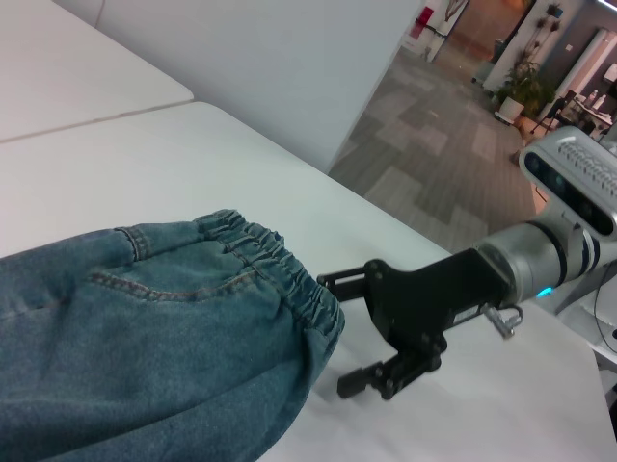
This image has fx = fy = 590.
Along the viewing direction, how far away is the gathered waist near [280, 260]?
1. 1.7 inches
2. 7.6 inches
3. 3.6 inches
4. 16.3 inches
4. 16.3 inches
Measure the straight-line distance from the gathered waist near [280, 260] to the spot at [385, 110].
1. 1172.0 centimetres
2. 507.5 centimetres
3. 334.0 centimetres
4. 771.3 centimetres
3. 334.0 centimetres
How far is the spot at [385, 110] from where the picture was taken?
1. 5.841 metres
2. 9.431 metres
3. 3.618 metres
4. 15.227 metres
3. 3.618 metres
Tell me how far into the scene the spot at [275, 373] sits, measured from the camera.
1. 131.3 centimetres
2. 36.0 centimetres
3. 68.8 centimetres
2. 36.0 centimetres
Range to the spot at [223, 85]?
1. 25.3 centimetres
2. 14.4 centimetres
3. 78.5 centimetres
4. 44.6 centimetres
3. 78.5 centimetres
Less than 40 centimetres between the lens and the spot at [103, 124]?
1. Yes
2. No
2. No
